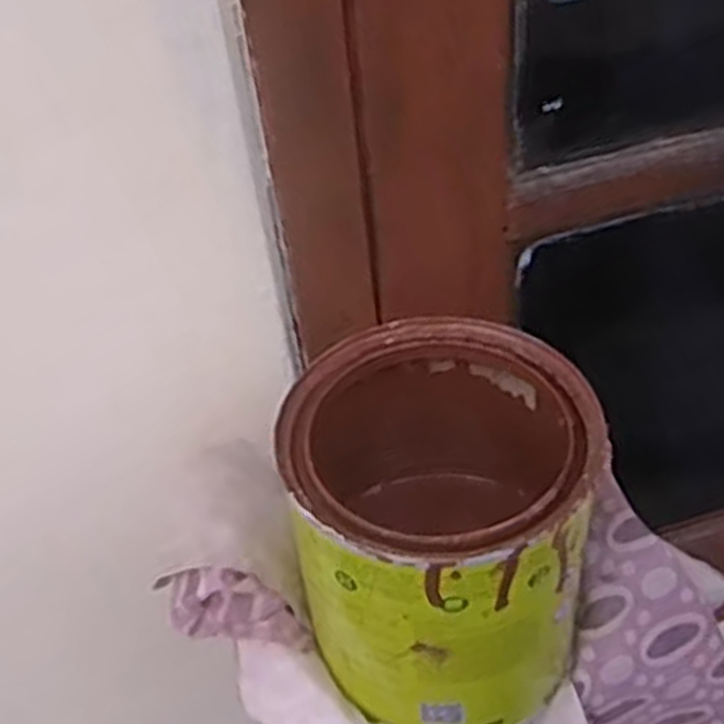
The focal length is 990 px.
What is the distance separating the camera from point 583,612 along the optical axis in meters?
0.383

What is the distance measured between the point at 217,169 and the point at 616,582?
22.7 centimetres

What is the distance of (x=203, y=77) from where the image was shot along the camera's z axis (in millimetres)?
375

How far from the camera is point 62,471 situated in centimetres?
128.4

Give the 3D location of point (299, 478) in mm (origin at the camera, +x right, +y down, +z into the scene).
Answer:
(-20, 37, 308)

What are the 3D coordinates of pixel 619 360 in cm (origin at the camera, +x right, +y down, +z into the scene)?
(52.4, -0.1, 201.9)

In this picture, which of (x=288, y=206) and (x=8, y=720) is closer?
(x=288, y=206)

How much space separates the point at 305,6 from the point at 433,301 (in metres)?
0.151

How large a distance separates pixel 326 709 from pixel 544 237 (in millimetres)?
236

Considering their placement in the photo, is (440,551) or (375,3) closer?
(440,551)

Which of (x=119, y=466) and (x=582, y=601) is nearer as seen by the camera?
(x=582, y=601)

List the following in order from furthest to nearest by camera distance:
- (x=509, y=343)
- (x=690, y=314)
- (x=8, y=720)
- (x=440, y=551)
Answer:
(x=690, y=314) → (x=8, y=720) → (x=509, y=343) → (x=440, y=551)

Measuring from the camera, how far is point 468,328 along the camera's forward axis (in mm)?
353

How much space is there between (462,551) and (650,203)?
253 mm

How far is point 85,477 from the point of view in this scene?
129.1 cm

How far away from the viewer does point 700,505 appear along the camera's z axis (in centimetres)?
199.8

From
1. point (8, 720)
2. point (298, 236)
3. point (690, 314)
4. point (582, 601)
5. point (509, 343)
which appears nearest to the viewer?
point (509, 343)

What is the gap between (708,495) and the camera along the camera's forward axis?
199.8 cm

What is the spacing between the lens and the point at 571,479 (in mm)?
301

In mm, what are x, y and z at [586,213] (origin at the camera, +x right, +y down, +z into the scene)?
(103, -68, 458)

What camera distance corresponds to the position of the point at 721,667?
0.387m

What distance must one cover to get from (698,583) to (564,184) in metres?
0.184

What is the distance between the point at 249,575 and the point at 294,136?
17.3cm
